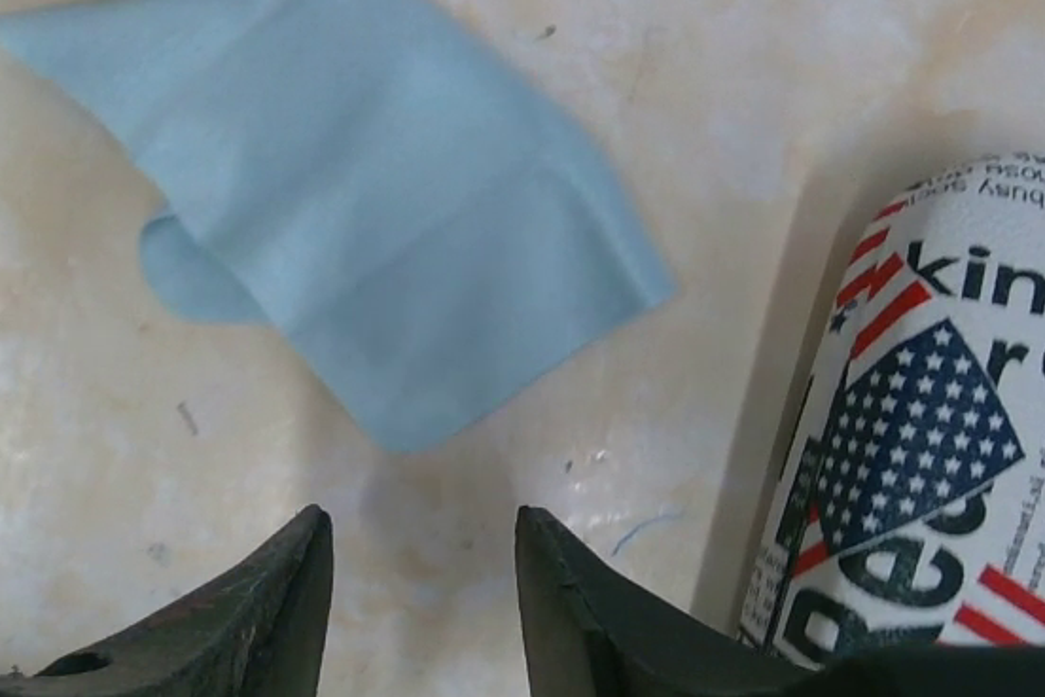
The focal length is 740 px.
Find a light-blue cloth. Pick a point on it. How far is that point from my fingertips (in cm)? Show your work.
Where the fingertips would meet: at (427, 520), depth ≈ 14.9 cm
Light-blue cloth: at (381, 196), depth ≈ 14.5 cm
Ahead = object depth − fingertip depth = 14.5 − 14.9 = -0.4 cm
Right of the fingertips ≈ -0.9 cm
Down from the fingertips ≈ -6.4 cm
Straight-line distance = √(ahead² + right² + down²) = √((-0.4)² + (-0.9)² + (-6.4)²) = 6.5 cm
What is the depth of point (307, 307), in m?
0.152
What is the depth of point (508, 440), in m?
0.163
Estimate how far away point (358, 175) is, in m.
0.144
